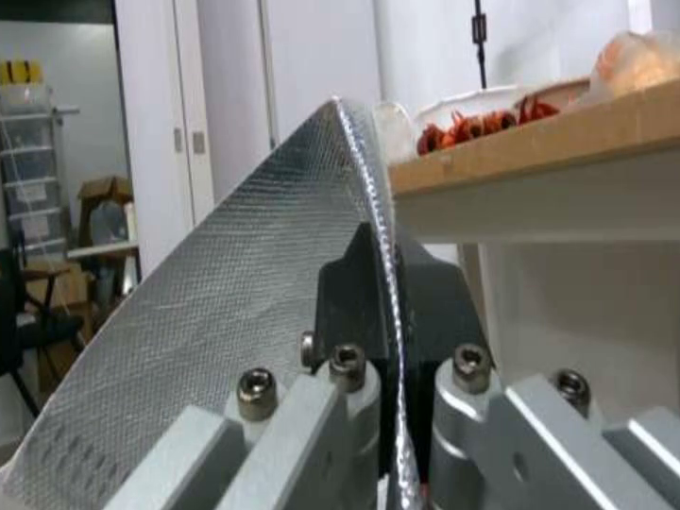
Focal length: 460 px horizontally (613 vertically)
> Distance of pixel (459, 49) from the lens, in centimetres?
About 126.2 cm from the camera.
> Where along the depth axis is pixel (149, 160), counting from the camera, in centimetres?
Somewhere near 129.0 cm.
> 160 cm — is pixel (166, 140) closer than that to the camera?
Yes.
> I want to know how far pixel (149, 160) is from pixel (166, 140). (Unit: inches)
They're about 5.2 in apart.
